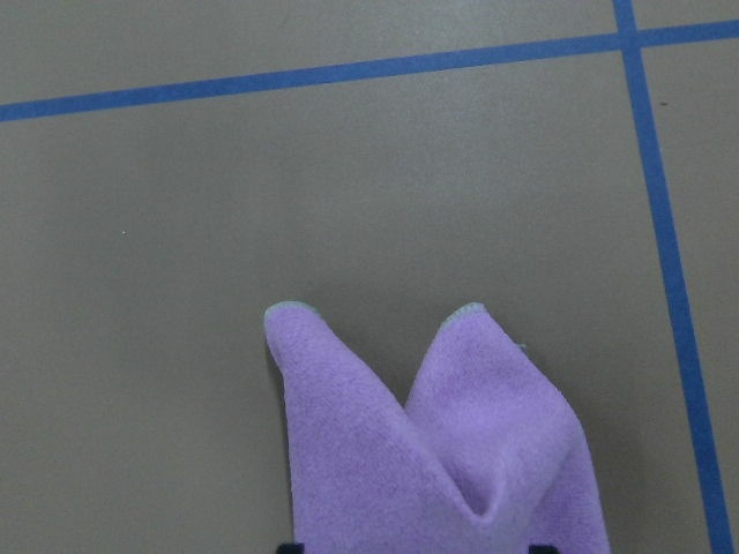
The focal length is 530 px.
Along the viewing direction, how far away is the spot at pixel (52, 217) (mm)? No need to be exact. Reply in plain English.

The spot at pixel (52, 217) sits 285 mm from the camera.

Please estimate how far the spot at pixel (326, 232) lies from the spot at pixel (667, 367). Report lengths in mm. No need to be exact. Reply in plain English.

The real-world distance between the spot at pixel (326, 232) and the spot at pixel (667, 367) is approximately 179 mm.

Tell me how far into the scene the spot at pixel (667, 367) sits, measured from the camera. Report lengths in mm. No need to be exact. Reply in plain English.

The picture puts the spot at pixel (667, 367) at a depth of 256 mm.

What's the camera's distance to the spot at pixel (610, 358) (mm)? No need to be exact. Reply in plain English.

Looking through the camera, the spot at pixel (610, 358) is about 258 mm away.

